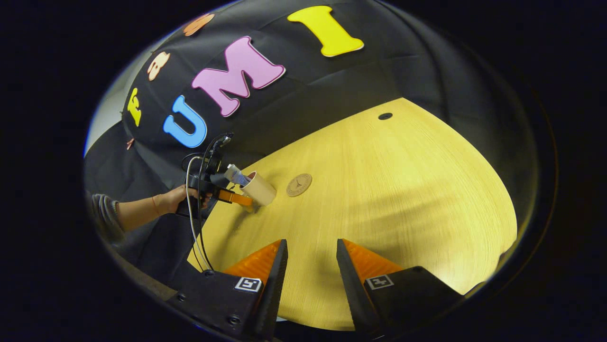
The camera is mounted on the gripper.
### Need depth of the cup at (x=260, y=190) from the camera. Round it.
44 centimetres.

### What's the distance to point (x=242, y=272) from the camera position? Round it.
9 centimetres.

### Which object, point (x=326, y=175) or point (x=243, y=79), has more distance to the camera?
Point (x=243, y=79).

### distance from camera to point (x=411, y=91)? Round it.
44 centimetres.

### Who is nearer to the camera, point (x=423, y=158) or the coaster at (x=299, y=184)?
Point (x=423, y=158).

